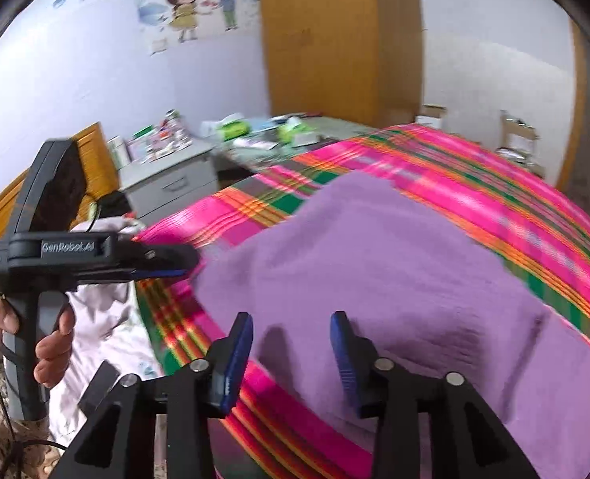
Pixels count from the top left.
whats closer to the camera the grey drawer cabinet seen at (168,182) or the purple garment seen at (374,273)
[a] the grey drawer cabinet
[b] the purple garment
b
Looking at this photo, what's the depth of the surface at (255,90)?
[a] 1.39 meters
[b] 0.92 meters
a
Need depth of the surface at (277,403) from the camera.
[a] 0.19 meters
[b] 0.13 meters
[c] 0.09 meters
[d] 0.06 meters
b
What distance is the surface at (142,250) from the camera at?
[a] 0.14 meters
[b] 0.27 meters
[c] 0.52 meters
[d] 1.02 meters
a
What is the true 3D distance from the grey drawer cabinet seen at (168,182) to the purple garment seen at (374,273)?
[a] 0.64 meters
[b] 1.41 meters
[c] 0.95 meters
c
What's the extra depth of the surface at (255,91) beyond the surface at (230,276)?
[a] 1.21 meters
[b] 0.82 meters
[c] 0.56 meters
a
